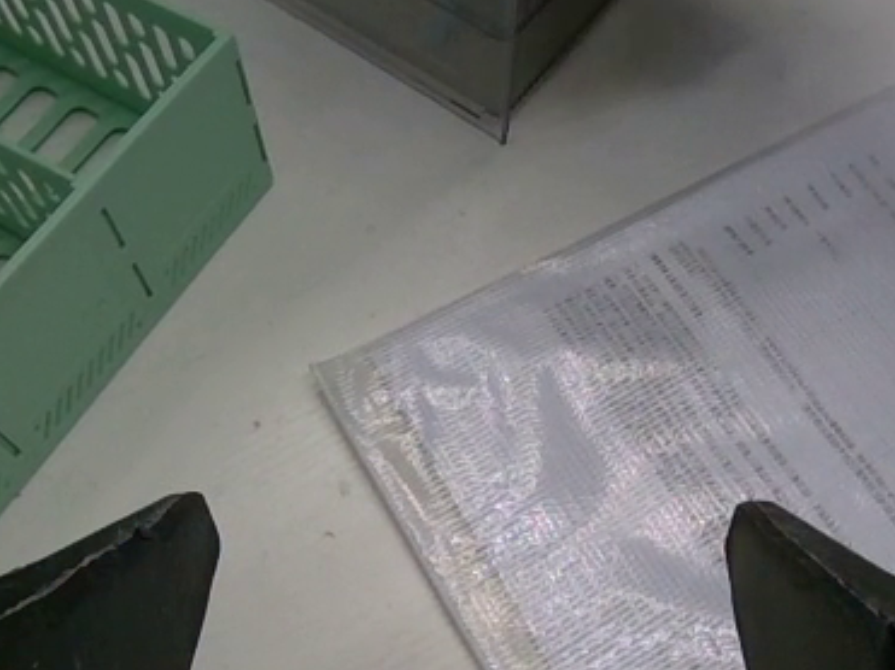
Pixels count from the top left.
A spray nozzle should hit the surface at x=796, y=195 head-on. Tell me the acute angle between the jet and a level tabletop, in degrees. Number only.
89
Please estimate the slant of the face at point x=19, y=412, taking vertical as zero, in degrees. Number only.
0
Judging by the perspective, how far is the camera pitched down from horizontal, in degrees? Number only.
62
